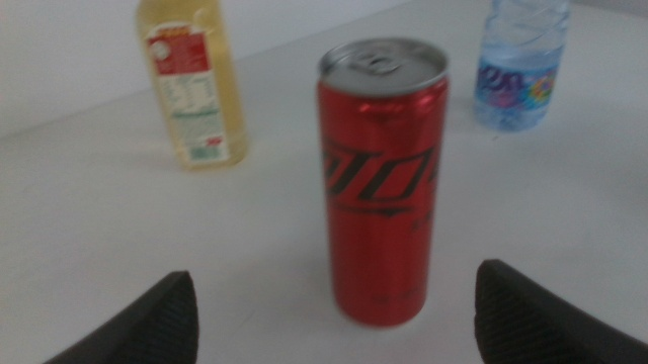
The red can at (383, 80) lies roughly 9.3 cm from the fingertips.
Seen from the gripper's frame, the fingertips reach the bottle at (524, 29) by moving 15.3 cm to the right, 5.5 cm up and 27.6 cm forward.
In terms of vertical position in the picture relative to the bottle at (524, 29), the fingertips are further down.
